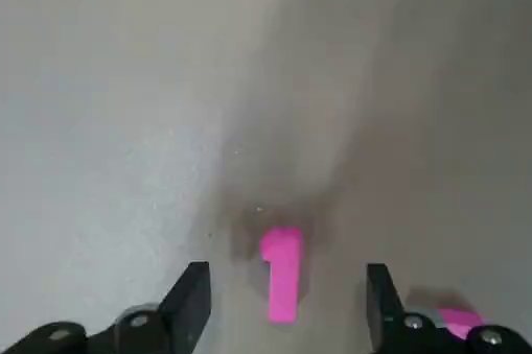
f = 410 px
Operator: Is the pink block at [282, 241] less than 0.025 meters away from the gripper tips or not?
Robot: yes
